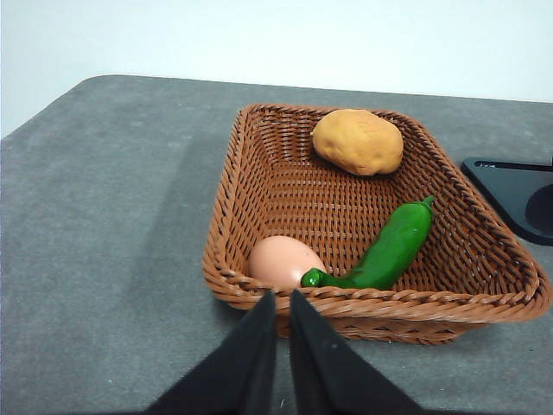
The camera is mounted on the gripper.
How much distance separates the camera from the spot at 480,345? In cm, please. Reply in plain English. About 26.0cm.
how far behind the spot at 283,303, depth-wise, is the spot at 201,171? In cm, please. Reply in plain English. by 23.5cm
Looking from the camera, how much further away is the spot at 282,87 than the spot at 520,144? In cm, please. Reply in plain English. Roughly 15.0cm.
